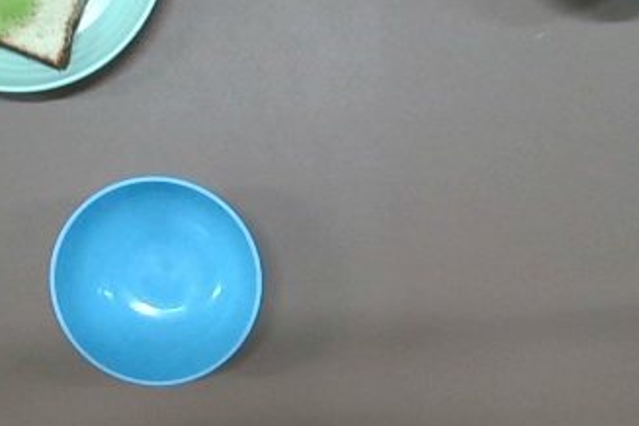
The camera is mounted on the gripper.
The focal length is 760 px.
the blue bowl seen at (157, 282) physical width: 133 millimetres
